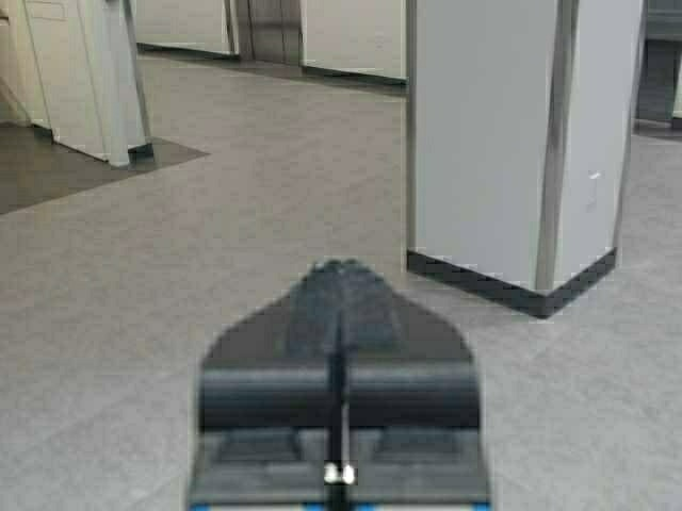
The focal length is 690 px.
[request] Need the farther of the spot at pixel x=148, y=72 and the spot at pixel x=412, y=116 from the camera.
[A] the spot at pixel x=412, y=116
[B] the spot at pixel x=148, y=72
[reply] B
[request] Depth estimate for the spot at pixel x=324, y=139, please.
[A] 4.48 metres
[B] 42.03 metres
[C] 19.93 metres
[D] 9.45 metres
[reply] A
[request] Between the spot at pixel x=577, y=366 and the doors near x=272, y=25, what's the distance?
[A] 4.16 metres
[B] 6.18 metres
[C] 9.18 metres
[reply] B
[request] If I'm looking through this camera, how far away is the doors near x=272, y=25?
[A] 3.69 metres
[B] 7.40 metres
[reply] B
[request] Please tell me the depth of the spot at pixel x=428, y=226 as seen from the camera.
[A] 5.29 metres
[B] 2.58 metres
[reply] B
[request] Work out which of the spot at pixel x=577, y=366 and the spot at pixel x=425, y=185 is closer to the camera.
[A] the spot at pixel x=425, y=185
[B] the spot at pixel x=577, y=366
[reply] B
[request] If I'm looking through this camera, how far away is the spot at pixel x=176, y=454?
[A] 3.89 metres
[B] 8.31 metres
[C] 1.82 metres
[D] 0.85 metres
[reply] C
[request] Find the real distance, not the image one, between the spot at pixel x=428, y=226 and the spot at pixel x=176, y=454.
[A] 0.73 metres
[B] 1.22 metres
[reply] B
